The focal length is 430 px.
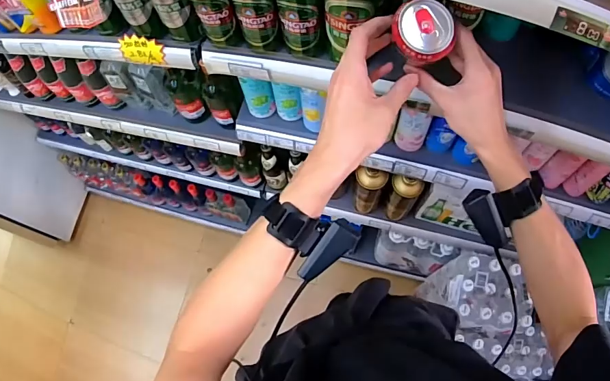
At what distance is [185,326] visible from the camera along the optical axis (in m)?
0.389

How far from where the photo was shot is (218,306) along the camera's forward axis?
15.37 inches

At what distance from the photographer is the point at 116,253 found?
1.720m

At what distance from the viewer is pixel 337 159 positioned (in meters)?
0.402

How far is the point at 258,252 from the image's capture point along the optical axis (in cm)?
40.2

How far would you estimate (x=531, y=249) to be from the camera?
0.429 metres

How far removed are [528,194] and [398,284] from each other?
1301 mm

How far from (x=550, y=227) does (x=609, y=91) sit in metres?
0.289

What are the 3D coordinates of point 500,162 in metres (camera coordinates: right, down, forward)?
(0.218, -0.030, 0.434)

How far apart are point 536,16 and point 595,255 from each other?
103.9cm

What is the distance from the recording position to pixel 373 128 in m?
0.400

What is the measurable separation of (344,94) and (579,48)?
1.482 ft

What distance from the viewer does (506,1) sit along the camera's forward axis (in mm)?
340

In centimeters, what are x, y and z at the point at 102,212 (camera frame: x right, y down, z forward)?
(-92.5, 10.3, 178.9)

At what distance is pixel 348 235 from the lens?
41.8 cm

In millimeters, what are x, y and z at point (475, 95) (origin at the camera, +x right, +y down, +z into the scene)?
(187, -100, 424)

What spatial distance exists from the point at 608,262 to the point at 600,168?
1.849 ft

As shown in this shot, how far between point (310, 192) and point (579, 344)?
12.44 inches
